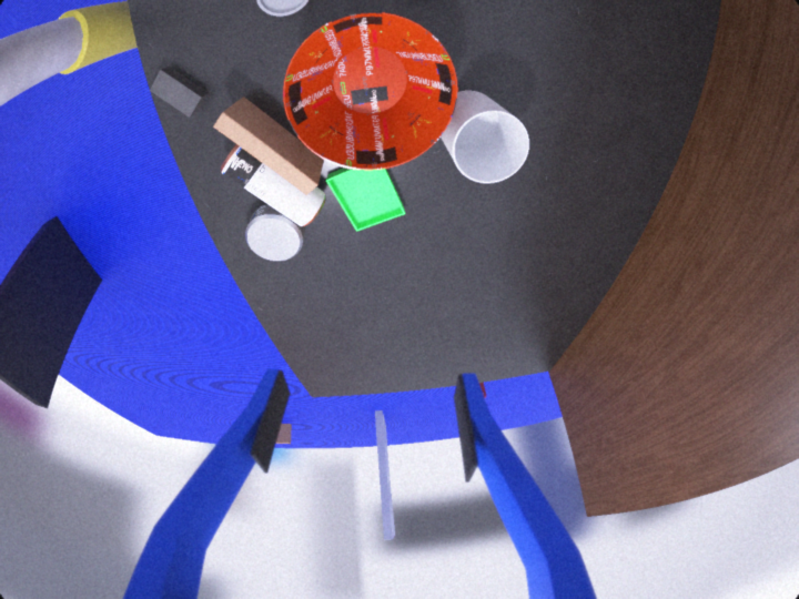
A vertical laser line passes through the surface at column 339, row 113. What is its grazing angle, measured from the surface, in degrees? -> 24°
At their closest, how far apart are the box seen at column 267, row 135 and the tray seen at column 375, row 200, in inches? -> 0.7 inches
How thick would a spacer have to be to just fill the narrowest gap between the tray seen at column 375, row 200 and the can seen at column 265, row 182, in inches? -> 0.4 inches
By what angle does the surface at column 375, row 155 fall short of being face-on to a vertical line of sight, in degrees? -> 67°
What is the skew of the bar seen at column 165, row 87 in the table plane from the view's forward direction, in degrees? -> 37°
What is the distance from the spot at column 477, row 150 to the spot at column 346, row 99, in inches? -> 6.7 inches
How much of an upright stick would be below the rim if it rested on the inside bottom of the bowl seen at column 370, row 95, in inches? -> 3.2 inches
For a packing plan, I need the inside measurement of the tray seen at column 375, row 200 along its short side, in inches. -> 2.7 inches
